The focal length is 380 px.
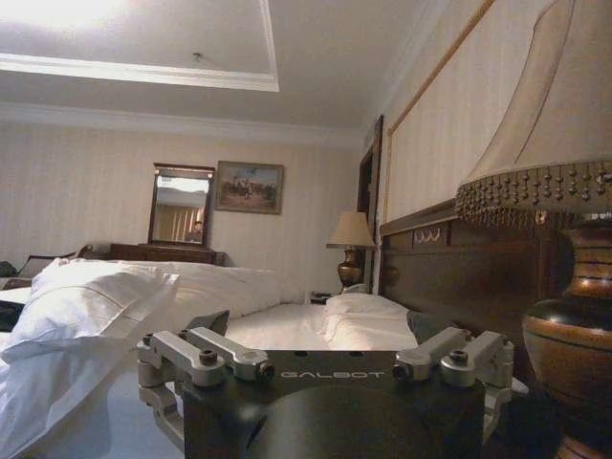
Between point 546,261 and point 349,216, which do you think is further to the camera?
point 349,216

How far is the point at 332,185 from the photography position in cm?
430.5

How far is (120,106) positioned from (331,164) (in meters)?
2.445

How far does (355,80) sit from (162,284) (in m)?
2.625

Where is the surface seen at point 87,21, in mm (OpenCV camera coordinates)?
(-1598, -1572, 2777)

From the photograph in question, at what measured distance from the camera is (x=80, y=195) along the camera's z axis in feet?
14.028

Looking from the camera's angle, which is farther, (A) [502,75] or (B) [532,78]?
(A) [502,75]

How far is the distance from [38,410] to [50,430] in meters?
0.049

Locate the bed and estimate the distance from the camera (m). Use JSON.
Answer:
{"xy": [277, 324], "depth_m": 1.713}

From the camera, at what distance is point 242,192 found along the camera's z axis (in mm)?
4295

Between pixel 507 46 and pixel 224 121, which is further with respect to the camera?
pixel 224 121

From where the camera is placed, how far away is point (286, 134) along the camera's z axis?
4337mm

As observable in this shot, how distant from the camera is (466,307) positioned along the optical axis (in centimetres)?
128.7

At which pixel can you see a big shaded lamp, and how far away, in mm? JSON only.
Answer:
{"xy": [574, 324], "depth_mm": 459}

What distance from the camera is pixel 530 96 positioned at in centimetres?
49.6

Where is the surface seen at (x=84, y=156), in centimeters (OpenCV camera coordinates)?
(-250.8, -87.5, 430.6)

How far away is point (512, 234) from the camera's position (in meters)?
1.034

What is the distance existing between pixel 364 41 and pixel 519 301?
223.2cm

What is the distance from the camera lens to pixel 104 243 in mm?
3795
